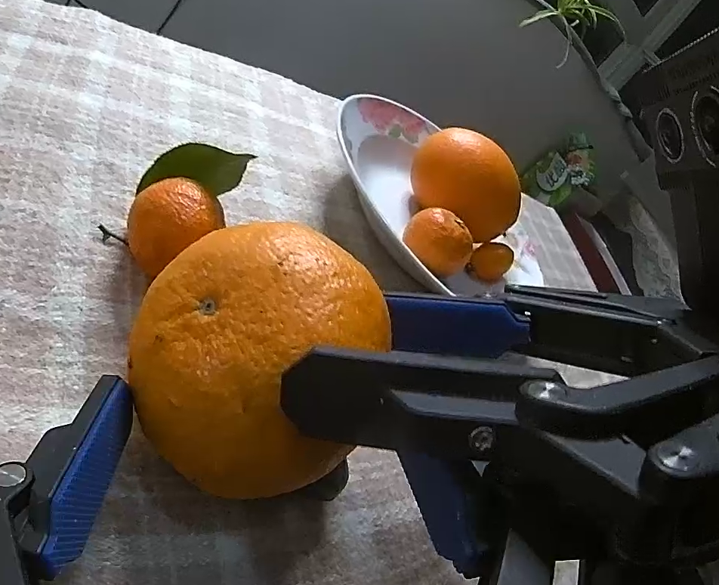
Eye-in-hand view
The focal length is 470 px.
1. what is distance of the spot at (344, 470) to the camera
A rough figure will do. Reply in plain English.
About 0.14 meters.
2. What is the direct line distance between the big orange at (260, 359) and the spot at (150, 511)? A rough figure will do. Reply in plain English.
Close to 0.06 meters.
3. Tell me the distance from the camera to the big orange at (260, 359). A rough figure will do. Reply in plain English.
0.10 meters.
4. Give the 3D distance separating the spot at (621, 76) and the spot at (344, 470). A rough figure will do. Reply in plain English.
My estimate is 2.37 meters.
